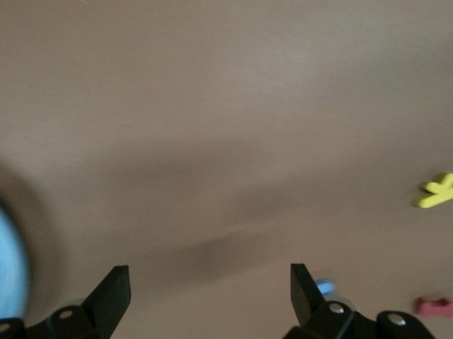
To keep the yellow letter located at (437, 191) in view, which half of the photo should you cover, the right or left?
[a] left
[b] right
[a] left
Is the right half of the image free of the yellow letter located at (437, 191)?
[a] no
[b] yes
[a] no
A graduated filter darkens the photo progressively toward its bottom edge. Which of the red letter located at (433, 306) or the yellow letter located at (437, 191) gets darkened more?
[a] the yellow letter
[b] the red letter
[b] the red letter
